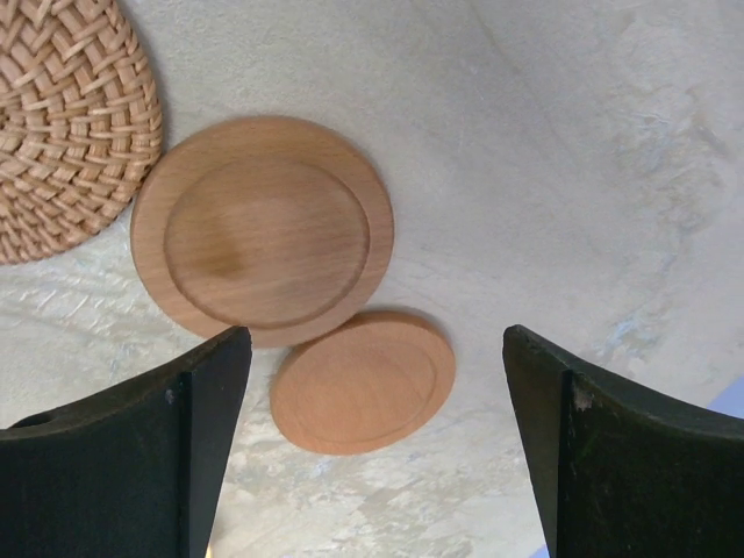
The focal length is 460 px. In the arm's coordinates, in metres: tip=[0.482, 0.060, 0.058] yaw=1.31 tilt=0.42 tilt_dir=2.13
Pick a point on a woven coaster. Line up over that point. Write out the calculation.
Woven coaster: at (81, 119)
Where the gripper would land: (350, 279)
Error right in the picture ~ -0.072 m
Error up in the picture ~ 0.066 m
Picture right, in the arm's axes = (cos(yaw), sin(yaw)) = (cos(1.31), sin(1.31)) = (0.258, 0.966)
Picture up, in the arm's axes = (-sin(yaw), cos(yaw)) = (-0.966, 0.258)
Move = error right * picture right + error up * picture up = -0.072 * (0.258, 0.966) + 0.066 * (-0.966, 0.258) = (-0.082, -0.053) m
New position = tip + move = (0.482, 0.060) + (-0.082, -0.053) = (0.400, 0.007) m
Distance to move = sqrt((-0.082)**2 + (-0.053)**2) = 0.098 m
Lined up before moving (within 0.02 m)? 0.098 >= 0.02, so no
